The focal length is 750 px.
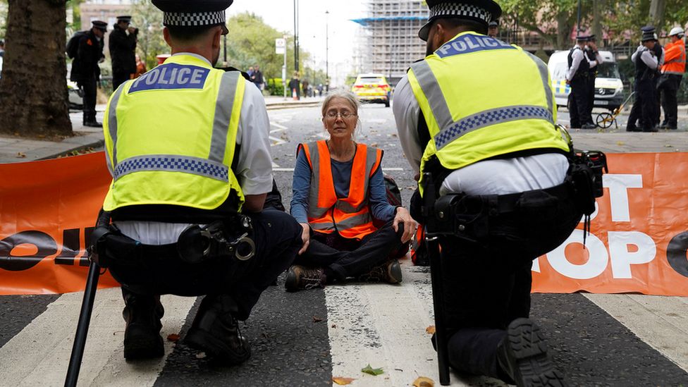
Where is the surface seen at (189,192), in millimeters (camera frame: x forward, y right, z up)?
(3039, -628, 6)

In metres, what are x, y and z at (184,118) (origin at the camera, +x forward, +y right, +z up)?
(3.09, -0.66, 0.31)

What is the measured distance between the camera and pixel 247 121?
3209 millimetres

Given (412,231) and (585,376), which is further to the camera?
(412,231)

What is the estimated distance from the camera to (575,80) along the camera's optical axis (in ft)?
54.6

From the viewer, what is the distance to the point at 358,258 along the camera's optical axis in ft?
16.2

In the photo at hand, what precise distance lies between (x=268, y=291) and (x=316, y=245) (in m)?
0.44

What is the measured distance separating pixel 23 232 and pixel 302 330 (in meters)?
2.22

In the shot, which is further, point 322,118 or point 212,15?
point 322,118

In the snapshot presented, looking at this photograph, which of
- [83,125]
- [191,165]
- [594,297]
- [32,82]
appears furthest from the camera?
[83,125]

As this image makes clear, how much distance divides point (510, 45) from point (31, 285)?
11.3 feet

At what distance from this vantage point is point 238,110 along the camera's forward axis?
10.4 ft

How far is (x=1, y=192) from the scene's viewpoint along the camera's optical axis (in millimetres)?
5055

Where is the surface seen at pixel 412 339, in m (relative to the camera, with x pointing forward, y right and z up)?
(3.85, 0.35, -0.75)

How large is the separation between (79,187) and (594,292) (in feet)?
11.6

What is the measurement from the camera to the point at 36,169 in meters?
5.13

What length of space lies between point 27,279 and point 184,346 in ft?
5.66

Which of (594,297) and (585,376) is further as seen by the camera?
(594,297)

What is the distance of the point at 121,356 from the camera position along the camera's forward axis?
11.8ft

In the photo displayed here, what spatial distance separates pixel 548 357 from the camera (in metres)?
2.59

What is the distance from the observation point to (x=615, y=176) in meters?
5.09

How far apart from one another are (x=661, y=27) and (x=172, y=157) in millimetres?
32877

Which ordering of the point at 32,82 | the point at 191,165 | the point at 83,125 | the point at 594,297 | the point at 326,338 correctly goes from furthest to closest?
the point at 83,125, the point at 32,82, the point at 594,297, the point at 326,338, the point at 191,165
